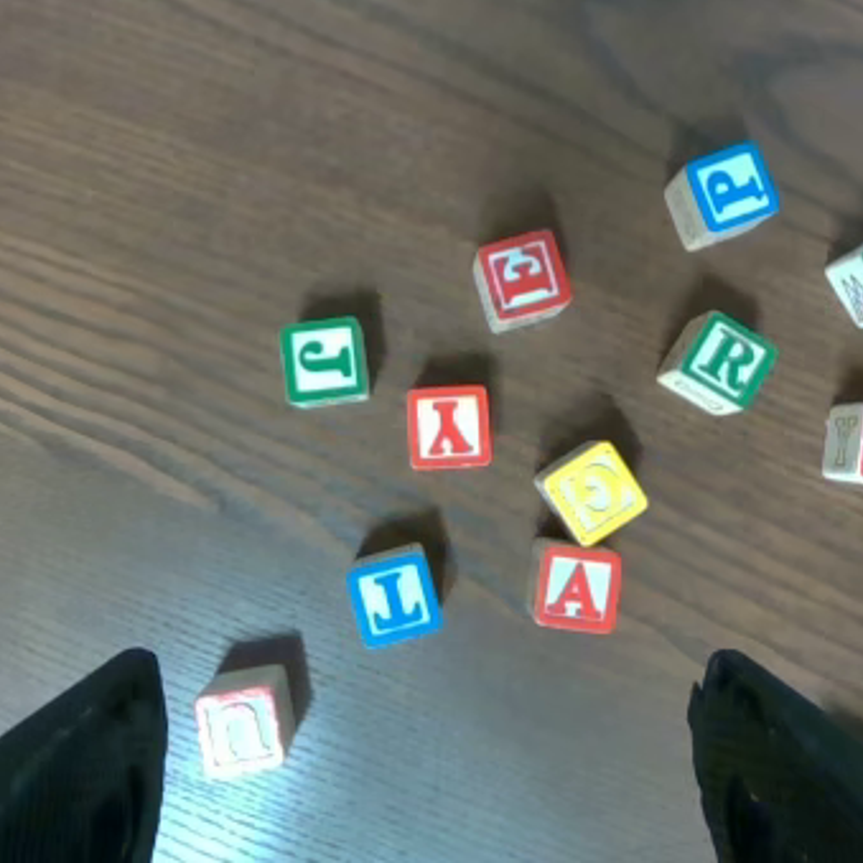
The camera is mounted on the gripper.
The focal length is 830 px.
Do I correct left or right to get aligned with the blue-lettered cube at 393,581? Left.
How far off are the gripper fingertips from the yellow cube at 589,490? 0.225 m.
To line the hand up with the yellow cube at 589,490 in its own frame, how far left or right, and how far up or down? Right 0.063 m, then down 0.093 m.
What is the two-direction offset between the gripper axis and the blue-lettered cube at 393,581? Left 0.011 m, then down 0.123 m.
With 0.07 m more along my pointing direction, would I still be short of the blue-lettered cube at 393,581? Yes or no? Yes.
